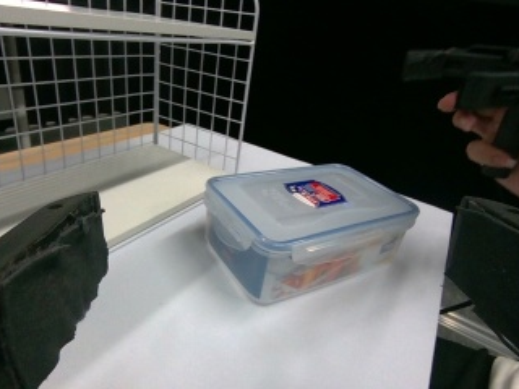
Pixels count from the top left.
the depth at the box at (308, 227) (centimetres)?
Somewhere near 28.8cm.
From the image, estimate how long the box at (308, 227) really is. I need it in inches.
around 7.8in
